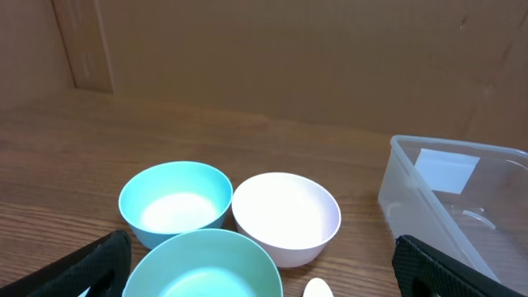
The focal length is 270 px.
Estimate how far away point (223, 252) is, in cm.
25.4
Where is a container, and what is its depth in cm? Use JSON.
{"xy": [286, 214], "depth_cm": 34.1}
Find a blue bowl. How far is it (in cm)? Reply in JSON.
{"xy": [175, 197], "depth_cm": 34.7}
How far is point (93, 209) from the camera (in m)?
0.320
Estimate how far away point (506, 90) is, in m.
0.532
